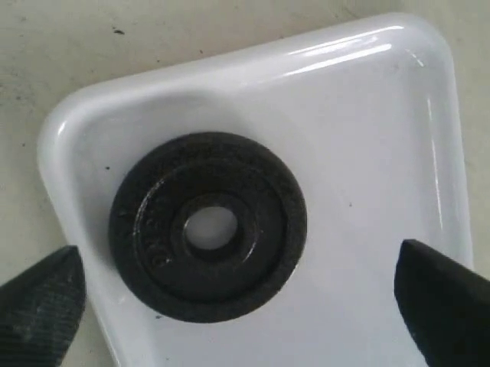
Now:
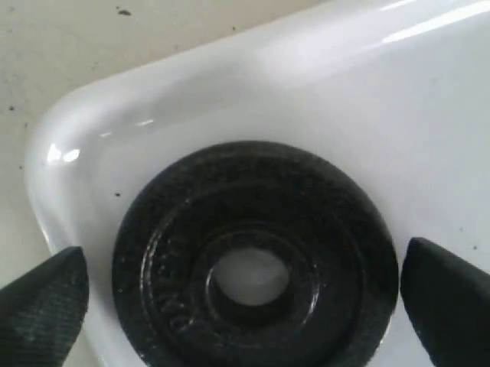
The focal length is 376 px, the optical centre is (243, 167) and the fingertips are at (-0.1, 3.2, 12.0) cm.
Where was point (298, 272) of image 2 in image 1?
[246, 222]
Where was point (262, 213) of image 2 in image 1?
[222, 181]
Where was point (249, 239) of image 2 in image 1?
[214, 200]
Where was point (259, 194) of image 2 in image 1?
[221, 167]
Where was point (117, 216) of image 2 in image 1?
[108, 184]
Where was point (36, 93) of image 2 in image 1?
[42, 87]
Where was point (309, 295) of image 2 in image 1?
[252, 238]
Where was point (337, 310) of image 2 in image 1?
[269, 247]
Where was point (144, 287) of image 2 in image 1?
[136, 234]
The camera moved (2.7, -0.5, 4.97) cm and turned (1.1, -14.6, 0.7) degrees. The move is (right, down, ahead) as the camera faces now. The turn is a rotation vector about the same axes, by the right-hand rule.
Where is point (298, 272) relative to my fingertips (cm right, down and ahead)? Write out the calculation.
Same point in image 1: (246, 222)
Lens distortion: small
Corrected for the turn = (246, 222) rotated by (-1.1, 14.6, -0.7) degrees = (345, 231)
Shift in x = 345 − 298 = 47 px
Pixels from centre = 345 − 243 = 102 px
Depth = (focal length × move right − pixels from centre × move ahead) / shift = (376 × 2.7 − 102 × 4.97) / 47 = (1015.2 − 506.94) / 47 = 508.26 / 47 = 10.8 cm
Right of the camera = (x − centre x) × depth / focal length = (298 − 243) × 10.8 / 376 = 1.6 cm
Down from the camera = (y − centre y) × depth / focal length = (272 − 167) × 10.8 / 376 = 3.0 cm
From the fingertips = (right, down, depth) − fingertips = (1.6, 3.0, 10.8) − (-0.1, 3.2, 12.0) = (1.7, -0.2, -1.2) cm
Would closing now pinch that exact spot? yes
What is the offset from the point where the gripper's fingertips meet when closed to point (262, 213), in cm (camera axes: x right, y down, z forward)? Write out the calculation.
Same point in image 1: (222, 181)
Lens distortion: small
Corrected for the turn = (222, 181) rotated by (-1.1, 14.6, -0.7) degrees = (319, 188)
Shift in x = 319 − 262 = 57 px
Pixels from centre = 319 − 243 = 76 px
Depth = (focal length × move right − pixels from centre × move ahead) / shift = (376 × 2.7 − 76 × 4.97) / 57 = (1015.2 − 377.72) / 57 = 637.48 / 57 = 11.2 cm
Right of the camera = (x − centre x) × depth / focal length = (262 − 243) × 11.2 / 376 = 0.6 cm
Down from the camera = (y − centre y) × depth / focal length = (213 − 167) × 11.2 / 376 = 1.4 cm
From the fingertips = (right, down, depth) − fingertips = (0.6, 1.4, 11.2) − (-0.1, 3.2, 12.0) = (0.7, -1.8, -0.8) cm
Would closing now pinch that exact spot? no
